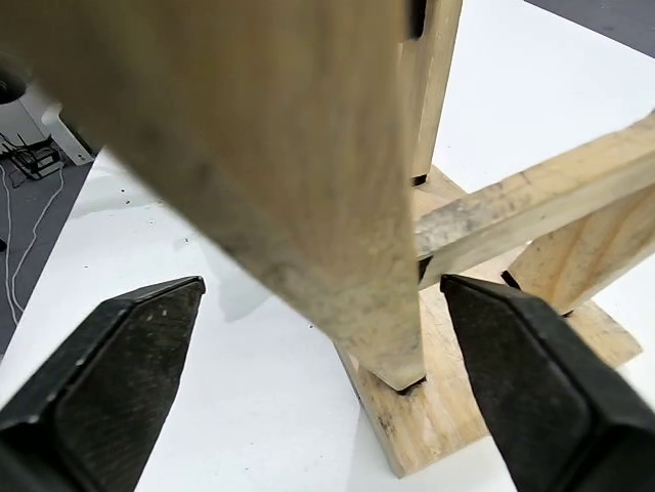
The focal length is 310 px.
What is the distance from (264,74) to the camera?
37 mm

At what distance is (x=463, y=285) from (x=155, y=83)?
3.06 inches

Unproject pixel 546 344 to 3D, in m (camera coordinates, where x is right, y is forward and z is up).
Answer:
(0.040, 0.056, -0.014)

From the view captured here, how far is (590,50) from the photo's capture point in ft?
1.22

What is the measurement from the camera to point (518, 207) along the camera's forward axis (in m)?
0.07

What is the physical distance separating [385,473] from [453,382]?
58 mm

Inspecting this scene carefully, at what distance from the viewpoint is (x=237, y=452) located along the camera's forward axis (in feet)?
0.59

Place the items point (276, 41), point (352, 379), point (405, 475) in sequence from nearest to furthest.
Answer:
point (276, 41)
point (405, 475)
point (352, 379)

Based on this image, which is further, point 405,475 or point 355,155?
point 405,475

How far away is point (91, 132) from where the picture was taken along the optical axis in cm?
3.6

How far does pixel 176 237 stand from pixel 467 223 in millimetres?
286

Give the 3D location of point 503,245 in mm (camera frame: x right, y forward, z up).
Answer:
(52, 90, 6)

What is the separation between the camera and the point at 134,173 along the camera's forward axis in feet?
0.13

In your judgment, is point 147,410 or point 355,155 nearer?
point 355,155

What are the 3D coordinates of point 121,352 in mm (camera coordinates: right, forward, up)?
(-40, 62, -17)

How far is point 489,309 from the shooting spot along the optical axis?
2.83 inches

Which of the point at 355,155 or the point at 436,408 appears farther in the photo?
the point at 436,408

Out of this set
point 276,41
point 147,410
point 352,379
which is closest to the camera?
point 276,41

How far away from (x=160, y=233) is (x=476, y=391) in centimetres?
31.3

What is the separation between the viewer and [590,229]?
4.98 inches

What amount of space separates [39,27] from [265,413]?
0.20m

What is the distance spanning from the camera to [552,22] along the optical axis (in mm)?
431

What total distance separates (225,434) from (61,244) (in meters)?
0.30
